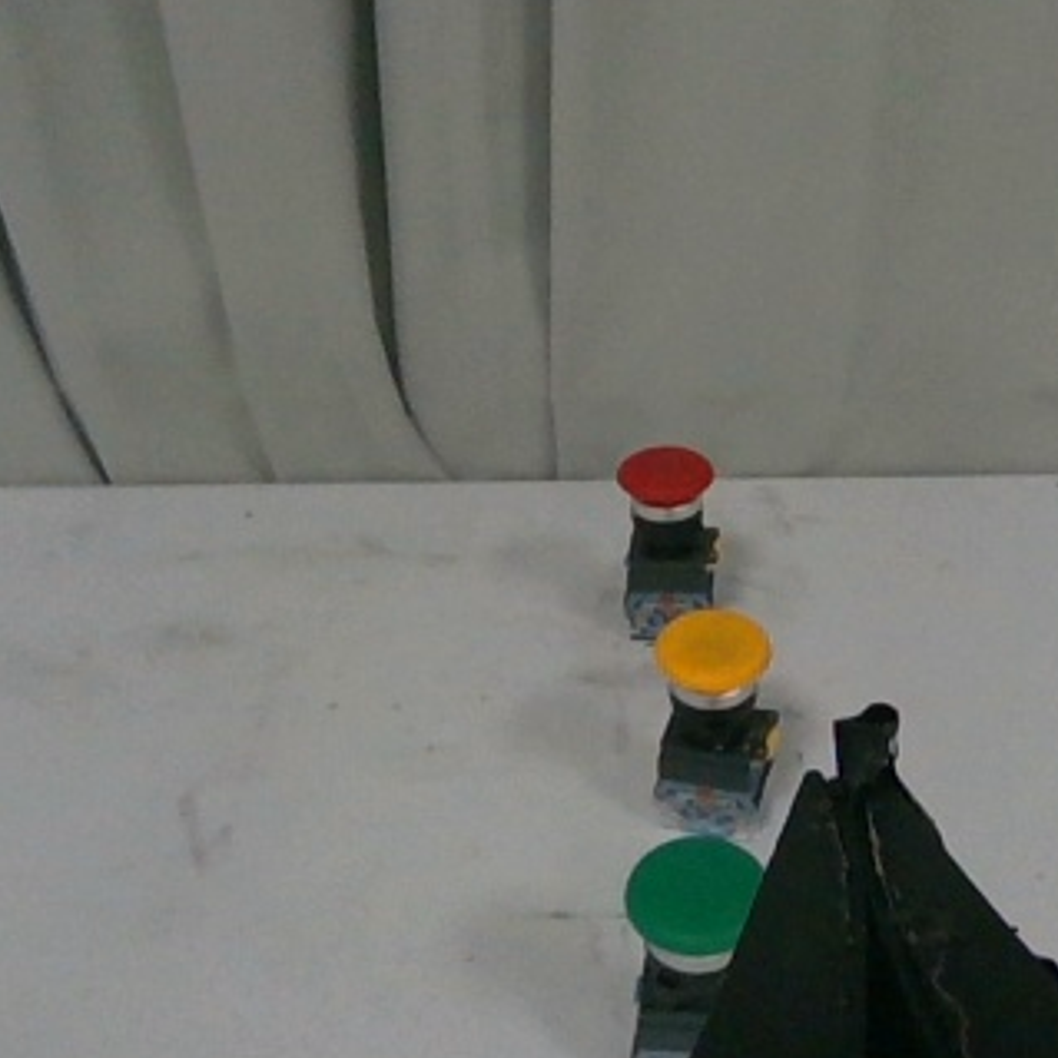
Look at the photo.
the yellow button near [708, 651] aperture needed (centimeters): 3.7
3D dist the cap near [694, 883] to the yellow button near [708, 651] (centimeters): 9.8
the red-capped button near [664, 475] camera range (centimeters): 52.2
greater camera distance (the cap near [694, 883], the yellow button near [708, 651]): yellow button
